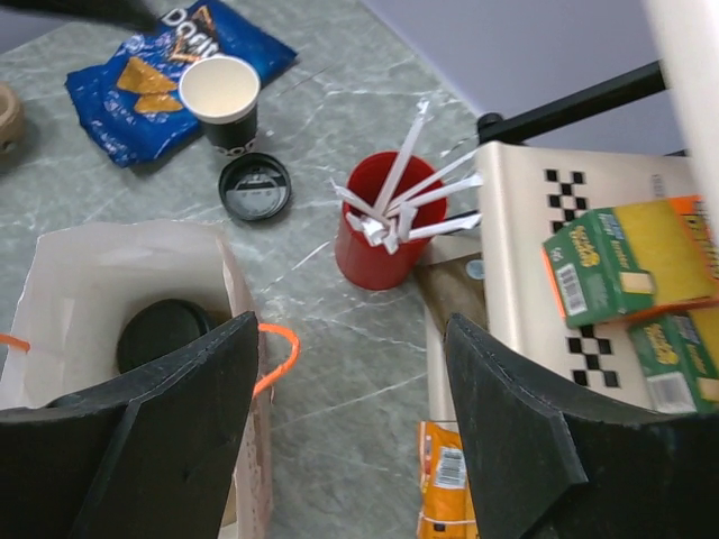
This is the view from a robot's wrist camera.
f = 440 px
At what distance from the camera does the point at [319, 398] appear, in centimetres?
51.5 cm
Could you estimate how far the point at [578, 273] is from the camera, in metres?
0.313 m
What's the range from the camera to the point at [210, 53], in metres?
0.613 m
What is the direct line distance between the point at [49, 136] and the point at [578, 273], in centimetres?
65.7 cm
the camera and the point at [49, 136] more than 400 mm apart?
Yes
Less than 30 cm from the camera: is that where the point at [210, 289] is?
No
